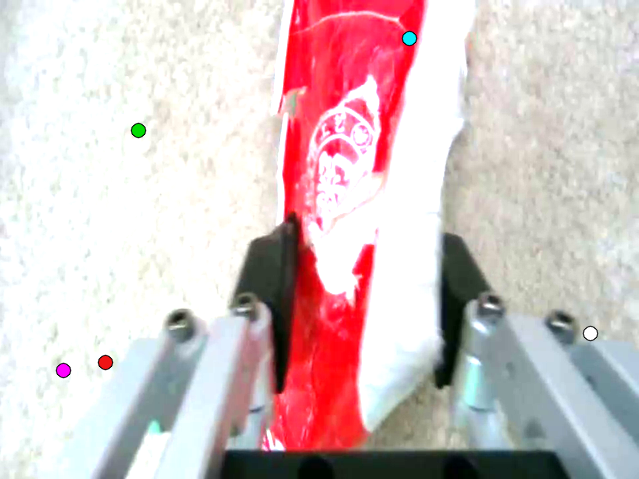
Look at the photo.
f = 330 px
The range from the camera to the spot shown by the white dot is 11.8cm.
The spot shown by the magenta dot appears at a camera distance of 17.6cm.
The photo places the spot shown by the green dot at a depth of 18.0cm.
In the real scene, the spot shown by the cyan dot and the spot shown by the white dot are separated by 10.4cm, point to point.
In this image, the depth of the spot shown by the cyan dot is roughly 11.3cm.
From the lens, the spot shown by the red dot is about 17.0cm away.
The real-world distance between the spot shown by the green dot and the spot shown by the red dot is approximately 9.6cm.
